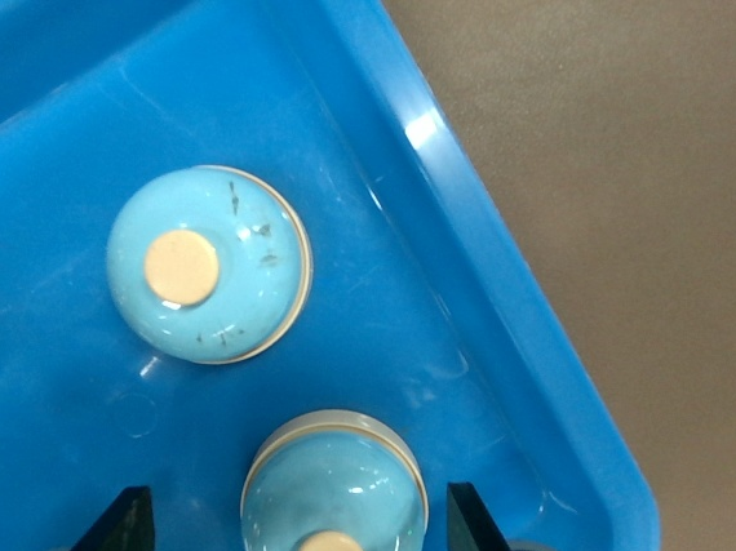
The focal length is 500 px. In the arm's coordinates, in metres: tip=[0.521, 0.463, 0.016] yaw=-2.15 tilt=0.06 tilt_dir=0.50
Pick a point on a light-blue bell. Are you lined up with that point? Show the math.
Light-blue bell: pixel (332, 523)
Going straight down, the gripper lands at: (299, 493)
Offset right in the image ≈ 0.012 m
Offset up in the image ≈ 0.002 m
Image right, in the arm's axes = (cos(yaw), sin(yaw)) = (cos(-2.15), sin(-2.15)) = (-0.547, -0.837)
Image up, in the arm's axes = (-sin(yaw), cos(yaw)) = (0.837, -0.547)
Move = offset right × image right + offset up × image up = 0.012 × (-0.547, -0.837) + 0.002 × (0.837, -0.547) = (-0.005, -0.011) m
Target = tip + move = (0.521, 0.463) + (-0.005, -0.011) = (0.516, 0.452) m
Distance to move = √((-0.005)² + (-0.011)²) = 0.012 m
Lined up (within 0.02 m)? 0.012 < 0.02, so yes
